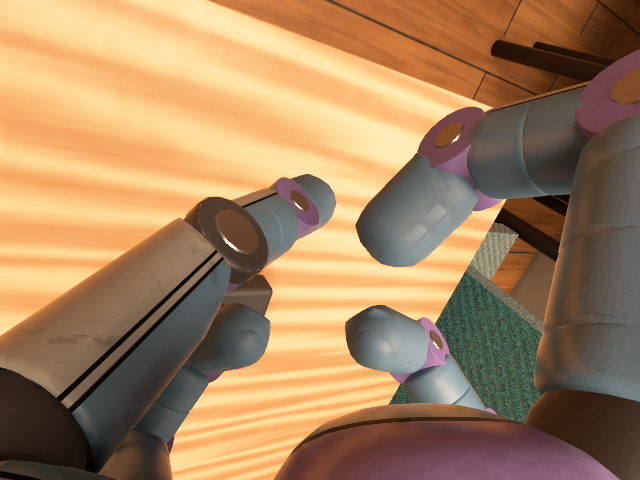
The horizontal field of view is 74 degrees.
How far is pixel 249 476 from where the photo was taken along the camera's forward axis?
2.764 ft

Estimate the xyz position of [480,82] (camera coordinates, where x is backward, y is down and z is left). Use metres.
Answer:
(-1.613, -0.599, -0.610)

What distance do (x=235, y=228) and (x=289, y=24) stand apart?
1.216m

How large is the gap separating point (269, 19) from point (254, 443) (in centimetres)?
102.5

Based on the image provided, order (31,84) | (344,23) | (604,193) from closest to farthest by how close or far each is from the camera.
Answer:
(604,193), (31,84), (344,23)

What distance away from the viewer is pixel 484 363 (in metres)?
0.873

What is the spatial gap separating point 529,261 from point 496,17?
5.178ft

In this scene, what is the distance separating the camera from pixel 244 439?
763 mm

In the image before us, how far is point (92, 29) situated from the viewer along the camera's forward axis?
342 mm

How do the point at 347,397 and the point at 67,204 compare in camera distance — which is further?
the point at 347,397

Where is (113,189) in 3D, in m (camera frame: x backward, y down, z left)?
(-0.417, -0.050, 0.203)

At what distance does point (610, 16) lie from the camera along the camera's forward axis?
1.760 meters

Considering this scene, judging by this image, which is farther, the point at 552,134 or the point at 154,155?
the point at 154,155

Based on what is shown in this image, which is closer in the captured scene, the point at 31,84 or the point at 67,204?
the point at 31,84

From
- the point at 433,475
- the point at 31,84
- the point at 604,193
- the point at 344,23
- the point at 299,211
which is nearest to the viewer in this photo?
the point at 433,475

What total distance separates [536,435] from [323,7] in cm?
132.7

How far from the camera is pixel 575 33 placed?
1716 millimetres

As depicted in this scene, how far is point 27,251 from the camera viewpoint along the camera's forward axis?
41.0cm

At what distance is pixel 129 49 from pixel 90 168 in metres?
0.114

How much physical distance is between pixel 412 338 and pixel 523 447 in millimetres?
118

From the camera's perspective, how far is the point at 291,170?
0.504 meters

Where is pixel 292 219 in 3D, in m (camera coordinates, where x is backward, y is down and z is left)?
(-0.128, -0.006, 0.008)

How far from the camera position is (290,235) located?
12.7cm
